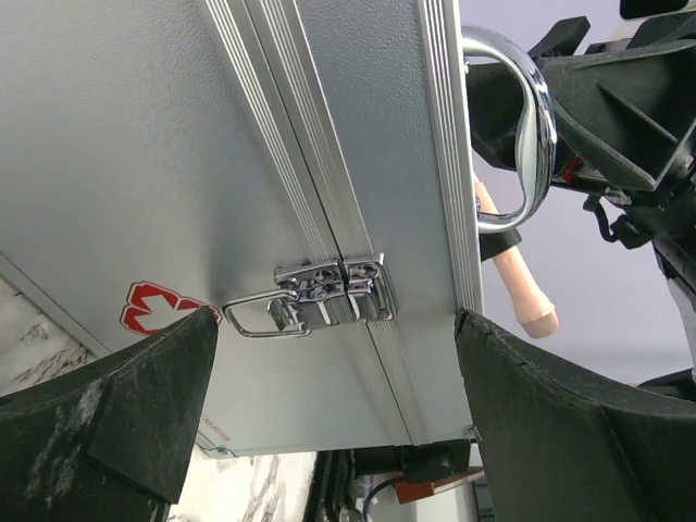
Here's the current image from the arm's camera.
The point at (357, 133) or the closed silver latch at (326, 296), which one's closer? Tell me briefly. It looks like the point at (357, 133) is nearer.
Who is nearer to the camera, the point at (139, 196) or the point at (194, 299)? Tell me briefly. The point at (139, 196), by the look of it.
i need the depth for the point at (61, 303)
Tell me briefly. Roughly 6.1 in.
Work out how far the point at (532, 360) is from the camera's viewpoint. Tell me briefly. The point at (532, 360) sits about 3.7 in away.
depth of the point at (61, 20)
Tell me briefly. Its depth is about 3.6 in.
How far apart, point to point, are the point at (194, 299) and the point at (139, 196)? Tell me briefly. 1.7 in or so.
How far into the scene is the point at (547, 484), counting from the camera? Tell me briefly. Maybe 3.1 in.
